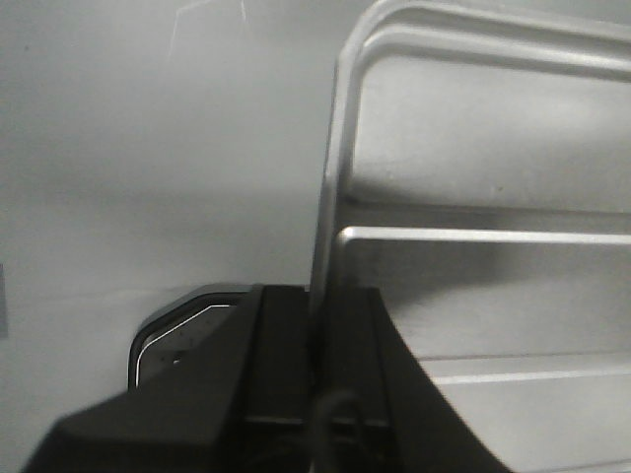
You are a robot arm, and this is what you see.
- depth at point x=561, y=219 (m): 0.154
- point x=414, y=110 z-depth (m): 0.134
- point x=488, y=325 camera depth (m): 0.160
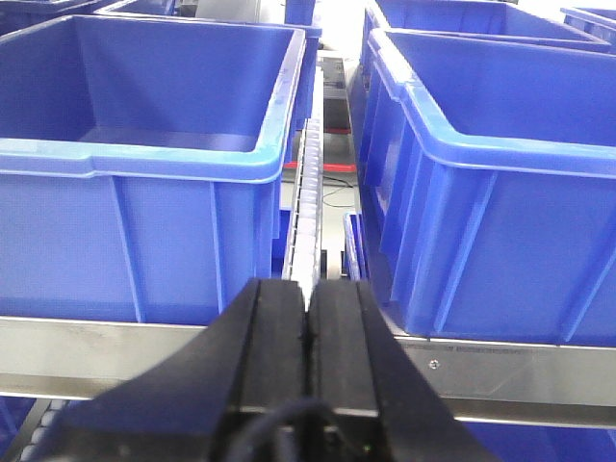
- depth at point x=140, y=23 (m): 0.672
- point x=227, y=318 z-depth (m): 0.095
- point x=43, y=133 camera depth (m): 0.619
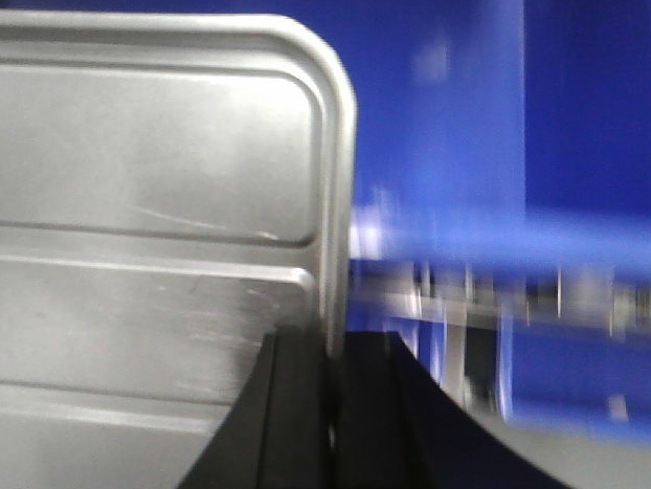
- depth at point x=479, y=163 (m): 0.361
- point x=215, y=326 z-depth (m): 0.124
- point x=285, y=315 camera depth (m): 0.119
